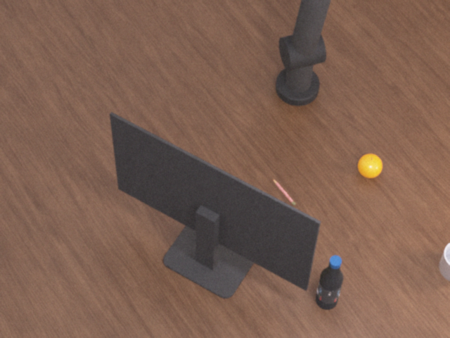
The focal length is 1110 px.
- distance from camera to the bottle @ 330,284: 2.86m.
- the spot at 151,123 or the spot at 294,227 nearer camera: The spot at 294,227.
- range to the monitor @ 215,213: 2.81m.
- distant one of the spot at 419,73, the spot at 189,201: The spot at 419,73.
- the spot at 297,47 depth: 3.13m.
- range to the spot at 330,287: 2.87m.
